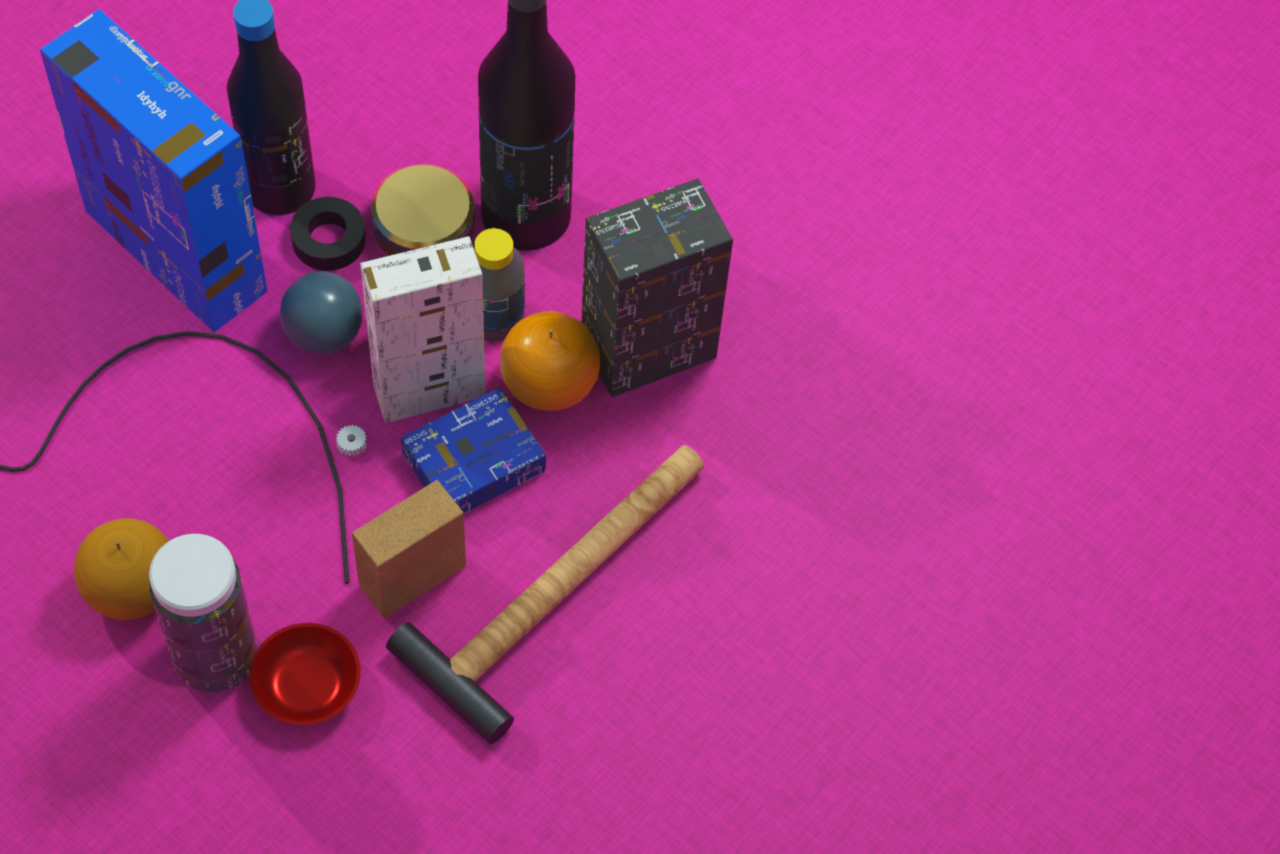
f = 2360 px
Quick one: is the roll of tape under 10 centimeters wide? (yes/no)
yes
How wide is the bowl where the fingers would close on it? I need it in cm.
about 8 centimeters
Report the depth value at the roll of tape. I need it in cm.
about 195 centimeters
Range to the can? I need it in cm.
about 195 centimeters
